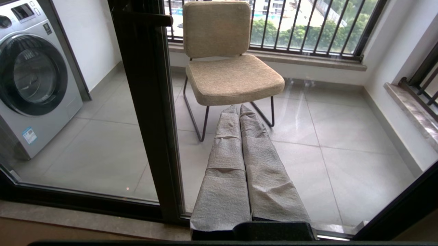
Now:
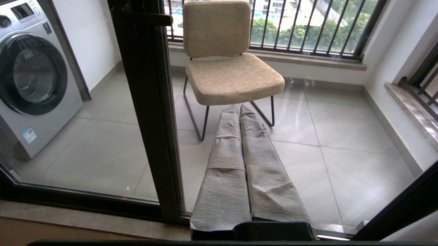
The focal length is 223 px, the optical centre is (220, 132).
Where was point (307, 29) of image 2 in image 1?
[306, 30]
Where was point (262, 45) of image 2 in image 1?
[262, 46]
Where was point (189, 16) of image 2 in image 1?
[189, 17]
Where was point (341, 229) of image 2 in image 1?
[341, 230]
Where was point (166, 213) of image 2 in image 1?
[165, 213]
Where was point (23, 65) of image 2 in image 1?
[23, 66]
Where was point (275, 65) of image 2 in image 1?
[275, 65]
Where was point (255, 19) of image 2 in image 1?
[255, 19]
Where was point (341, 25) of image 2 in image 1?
[341, 25]
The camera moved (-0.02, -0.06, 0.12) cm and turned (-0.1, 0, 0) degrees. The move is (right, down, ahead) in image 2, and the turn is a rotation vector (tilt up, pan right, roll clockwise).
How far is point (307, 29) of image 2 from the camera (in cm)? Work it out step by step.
In image 1: (306, 30)
Lens distortion: small
Without the rotation = (306, 30) rotated by (0.1, 0, 0) degrees = (306, 30)
Parallax in x = 306 - 307 = -1 px, too small to triangulate
Depth by eye: about 190.8 cm
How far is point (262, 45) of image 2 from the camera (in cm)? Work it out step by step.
In image 1: (262, 46)
Lens distortion: small
Without the rotation = (262, 46) rotated by (0.1, 0, 0) degrees = (262, 46)
Parallax in y = 46 - 45 = 1 px, too small to triangulate
Depth by eye: about 206.6 cm
